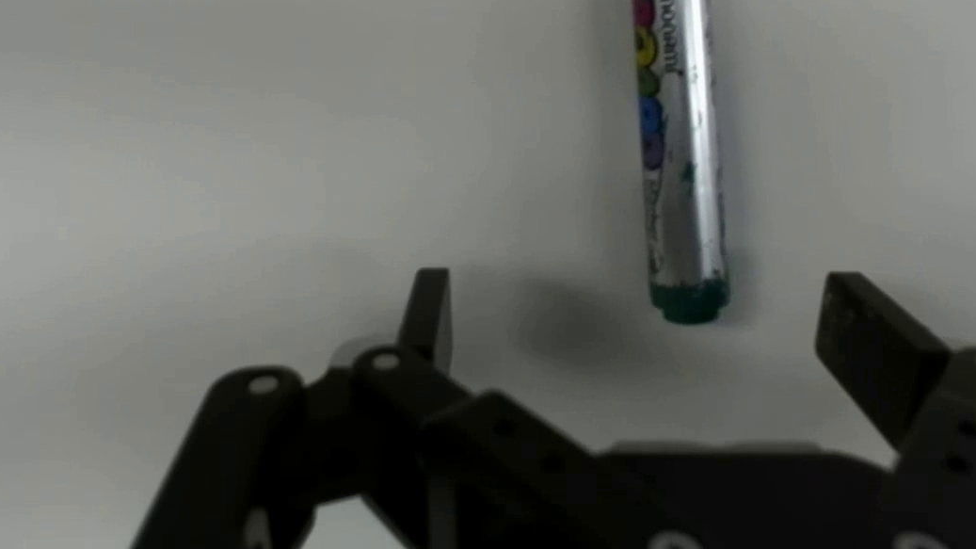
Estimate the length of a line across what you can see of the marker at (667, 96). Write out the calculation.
True size ≈ 1.7 cm
Edges: (639, 98), (713, 94)
Size in the image = √((713 − 639)² + (98 − 94)²) = 74 px
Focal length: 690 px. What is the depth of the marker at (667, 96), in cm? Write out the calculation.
Depth = focal length × true size / size in the image = 690 × 1.7 / 74 = 15.9 cm
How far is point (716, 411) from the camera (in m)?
0.19
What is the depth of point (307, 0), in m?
0.18
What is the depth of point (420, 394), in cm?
10.7
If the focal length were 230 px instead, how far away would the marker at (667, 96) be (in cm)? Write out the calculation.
Depth = focal length × true size / size in the image = 230 × 1.7 / 74 = 5.3 cm
